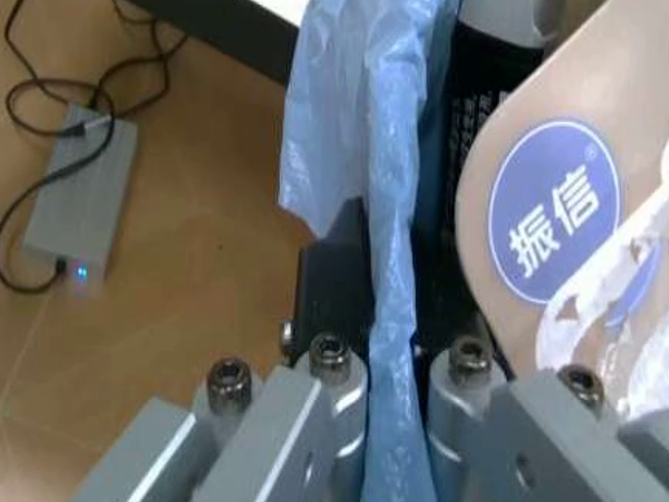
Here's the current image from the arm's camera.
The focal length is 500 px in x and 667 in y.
the depth at the surface at column 209, row 187?
A: 182.1cm
B: 108.7cm
Answer:
B: 108.7cm
How far back from the lens is the surface at column 107, row 271?
A: 290.0cm
B: 94.3cm
C: 508.6cm
D: 165.3cm
Answer:
B: 94.3cm
80cm: is the surface at column 263, row 234 farther than that from the camera?
A: Yes
B: No
Answer:
A: Yes
Estimate the true distance between the surface at column 47, row 23 and the surface at column 107, row 271.
A: 15.5cm
B: 32.5cm
C: 47.1cm
D: 22.5cm
Answer:
C: 47.1cm
does the camera sit more than 160cm from the surface at column 125, row 145
A: No
B: Yes
Answer:
A: No
How long would a straight line from the surface at column 125, row 145 to the surface at column 119, row 189 be?
A: 26.8cm
B: 14.5cm
C: 7.8cm
D: 4.2cm
Answer:
C: 7.8cm
Where along the depth axis is the surface at column 47, row 23, counting from the camera?
A: 108.1cm
B: 50.6cm
C: 230.8cm
D: 23.7cm
Answer:
A: 108.1cm
